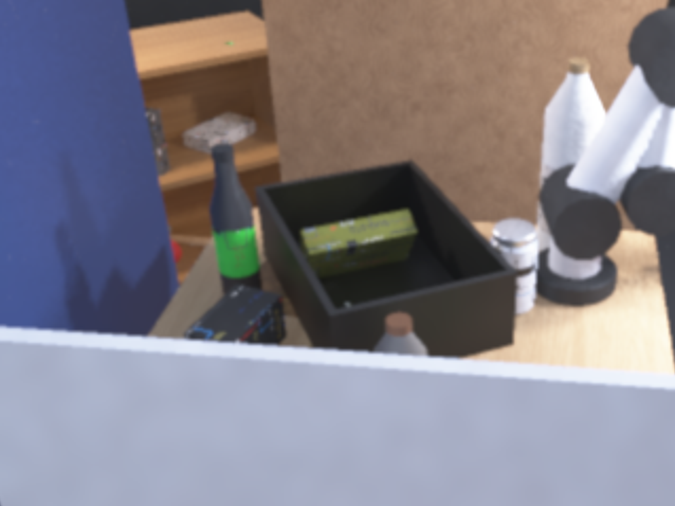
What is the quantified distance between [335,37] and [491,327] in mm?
810

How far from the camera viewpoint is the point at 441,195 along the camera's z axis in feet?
4.568

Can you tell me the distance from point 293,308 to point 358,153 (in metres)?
0.645

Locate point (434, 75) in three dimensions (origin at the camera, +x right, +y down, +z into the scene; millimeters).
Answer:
(191, -347, 1805)

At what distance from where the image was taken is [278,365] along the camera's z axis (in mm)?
830

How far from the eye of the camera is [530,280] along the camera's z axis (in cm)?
128.5

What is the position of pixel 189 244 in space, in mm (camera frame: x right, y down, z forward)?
(-408, -21, 2639)

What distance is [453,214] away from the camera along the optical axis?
134.8 cm

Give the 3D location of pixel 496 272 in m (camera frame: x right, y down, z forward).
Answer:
(0.217, 0.025, 1.236)

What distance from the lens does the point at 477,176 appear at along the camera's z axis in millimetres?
1894

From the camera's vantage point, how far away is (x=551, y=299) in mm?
1332

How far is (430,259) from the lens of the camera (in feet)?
4.789

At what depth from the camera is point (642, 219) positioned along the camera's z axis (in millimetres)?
1246

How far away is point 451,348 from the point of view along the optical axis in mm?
1219
